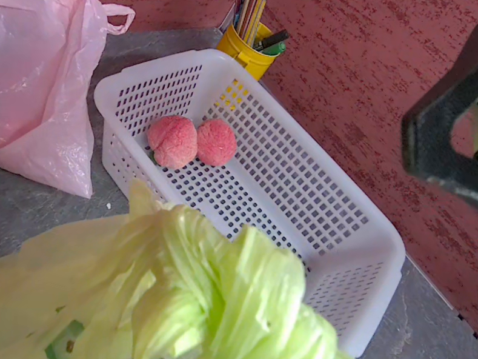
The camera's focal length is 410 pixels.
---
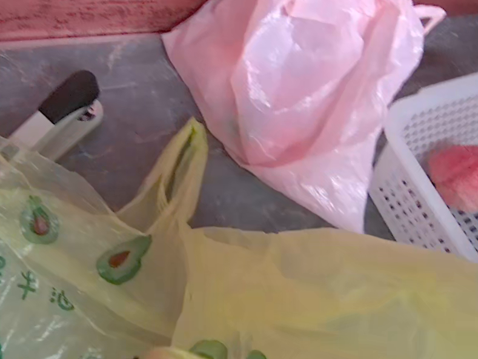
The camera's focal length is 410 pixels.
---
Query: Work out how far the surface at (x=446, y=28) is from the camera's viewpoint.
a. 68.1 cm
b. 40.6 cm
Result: a.
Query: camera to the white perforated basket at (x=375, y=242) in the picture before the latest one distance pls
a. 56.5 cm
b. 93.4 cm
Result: a.
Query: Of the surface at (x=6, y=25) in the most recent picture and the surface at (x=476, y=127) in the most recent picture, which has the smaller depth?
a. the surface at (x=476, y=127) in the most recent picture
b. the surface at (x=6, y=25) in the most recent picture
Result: b.
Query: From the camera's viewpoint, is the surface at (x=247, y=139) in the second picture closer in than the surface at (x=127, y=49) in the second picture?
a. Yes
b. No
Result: a.
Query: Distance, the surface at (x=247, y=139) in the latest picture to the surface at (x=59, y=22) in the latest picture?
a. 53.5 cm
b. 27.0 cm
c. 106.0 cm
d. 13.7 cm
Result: b.
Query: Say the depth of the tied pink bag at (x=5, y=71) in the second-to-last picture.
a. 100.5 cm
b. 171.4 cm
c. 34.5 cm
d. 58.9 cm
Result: c.
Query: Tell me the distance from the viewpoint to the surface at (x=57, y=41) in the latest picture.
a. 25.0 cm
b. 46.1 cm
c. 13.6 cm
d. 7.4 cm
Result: b.
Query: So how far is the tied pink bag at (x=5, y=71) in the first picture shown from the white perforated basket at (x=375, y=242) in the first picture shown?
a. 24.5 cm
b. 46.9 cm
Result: b.
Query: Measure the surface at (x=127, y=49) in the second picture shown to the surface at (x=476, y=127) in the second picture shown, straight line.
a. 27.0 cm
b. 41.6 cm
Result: b.
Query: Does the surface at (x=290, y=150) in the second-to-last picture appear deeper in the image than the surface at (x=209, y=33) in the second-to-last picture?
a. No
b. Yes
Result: a.
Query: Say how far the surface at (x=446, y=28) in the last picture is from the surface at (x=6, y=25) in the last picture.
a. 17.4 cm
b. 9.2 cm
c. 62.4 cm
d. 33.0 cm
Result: c.
